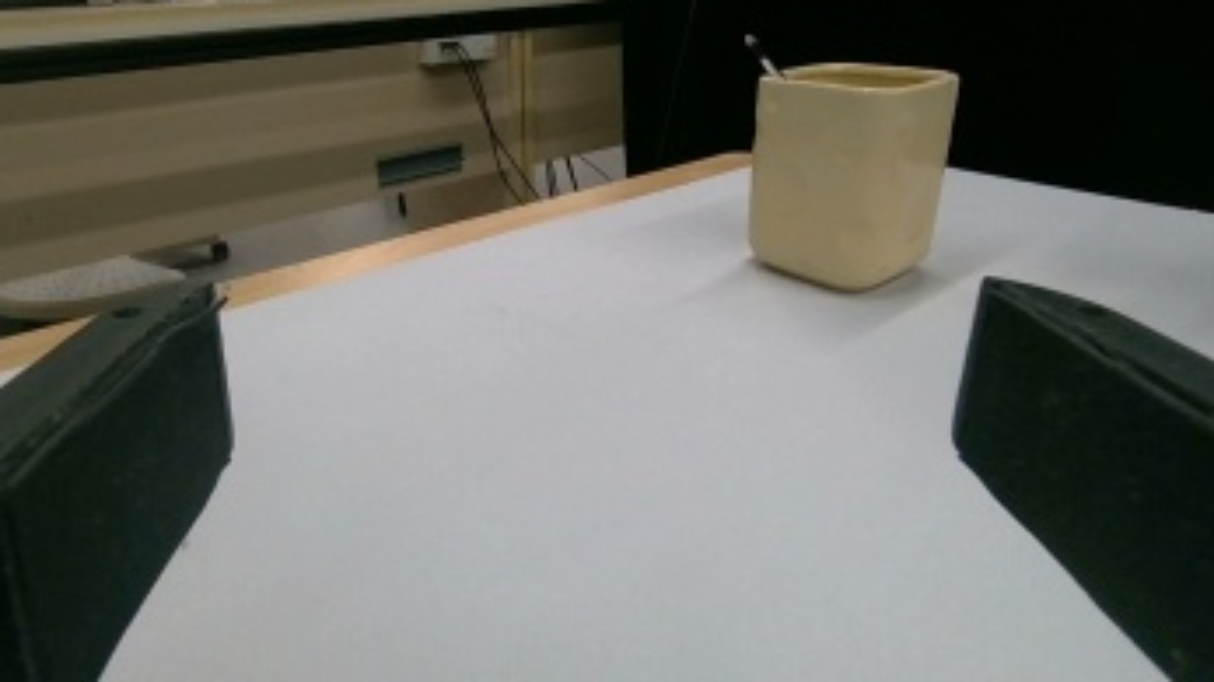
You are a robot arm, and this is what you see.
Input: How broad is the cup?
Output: ~98 millimeters.
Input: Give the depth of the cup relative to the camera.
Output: ~380 millimeters.
